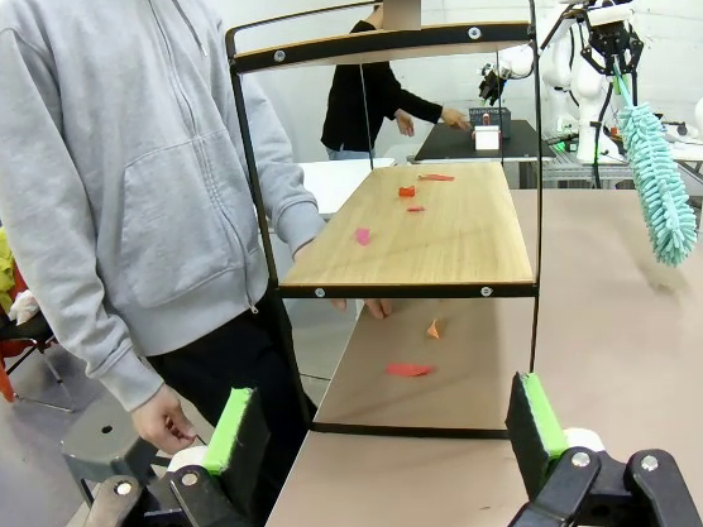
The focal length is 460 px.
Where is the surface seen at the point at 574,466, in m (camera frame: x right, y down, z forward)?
(0.048, 0.044, 0.085)

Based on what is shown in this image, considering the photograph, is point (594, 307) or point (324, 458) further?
point (594, 307)

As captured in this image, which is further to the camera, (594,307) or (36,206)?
(594,307)

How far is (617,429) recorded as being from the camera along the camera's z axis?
359mm

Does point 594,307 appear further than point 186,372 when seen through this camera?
No

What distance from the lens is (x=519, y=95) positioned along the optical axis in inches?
108.87

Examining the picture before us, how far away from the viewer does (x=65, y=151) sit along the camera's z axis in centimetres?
41.4

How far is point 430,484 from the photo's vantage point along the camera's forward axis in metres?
0.346

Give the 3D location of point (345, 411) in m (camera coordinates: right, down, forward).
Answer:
(-0.006, 0.148, 0.443)

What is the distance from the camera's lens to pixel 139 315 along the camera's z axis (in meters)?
0.530

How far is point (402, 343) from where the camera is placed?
0.544 metres

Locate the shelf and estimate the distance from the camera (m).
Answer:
(425, 229), 0.431 m

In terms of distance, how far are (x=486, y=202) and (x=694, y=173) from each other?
7.265 feet

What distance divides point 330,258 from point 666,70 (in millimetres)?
3580

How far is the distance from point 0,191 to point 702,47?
13.208 feet

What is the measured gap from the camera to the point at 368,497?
342mm

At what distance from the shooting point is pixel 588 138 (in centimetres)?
176.1

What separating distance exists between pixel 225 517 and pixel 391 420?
1.186ft
